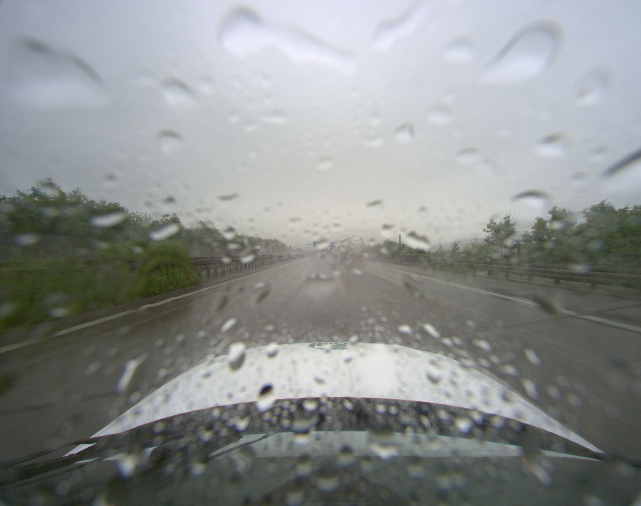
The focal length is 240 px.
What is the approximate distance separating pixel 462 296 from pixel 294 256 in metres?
53.9

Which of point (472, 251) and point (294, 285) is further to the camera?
point (294, 285)

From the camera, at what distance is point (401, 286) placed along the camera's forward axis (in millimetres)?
10386

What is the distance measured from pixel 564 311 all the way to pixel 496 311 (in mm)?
1631

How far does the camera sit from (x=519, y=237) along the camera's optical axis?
22162mm

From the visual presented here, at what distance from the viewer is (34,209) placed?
973 inches

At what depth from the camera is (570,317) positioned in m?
5.42

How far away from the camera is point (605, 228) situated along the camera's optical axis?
40.4 feet

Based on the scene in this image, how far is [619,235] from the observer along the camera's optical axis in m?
11.1

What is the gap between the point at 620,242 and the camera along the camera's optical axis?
11.2m

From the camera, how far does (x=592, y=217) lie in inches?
561

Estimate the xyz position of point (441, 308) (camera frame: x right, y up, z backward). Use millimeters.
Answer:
(3089, -1494, -6369)

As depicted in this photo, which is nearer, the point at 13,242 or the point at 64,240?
the point at 13,242

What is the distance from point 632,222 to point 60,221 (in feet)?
157

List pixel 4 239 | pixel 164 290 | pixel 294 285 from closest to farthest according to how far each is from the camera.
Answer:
pixel 164 290 < pixel 4 239 < pixel 294 285

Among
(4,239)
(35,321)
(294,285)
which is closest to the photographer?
(35,321)

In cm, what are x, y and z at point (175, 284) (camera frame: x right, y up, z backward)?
(-635, -136, -1018)

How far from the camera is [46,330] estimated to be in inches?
209

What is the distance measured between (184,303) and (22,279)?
5394 mm

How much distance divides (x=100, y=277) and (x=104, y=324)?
149cm

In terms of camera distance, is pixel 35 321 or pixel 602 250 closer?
pixel 35 321

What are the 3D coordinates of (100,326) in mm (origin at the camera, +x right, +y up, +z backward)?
(-6517, -2140, -6967)

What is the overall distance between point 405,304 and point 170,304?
30.3ft
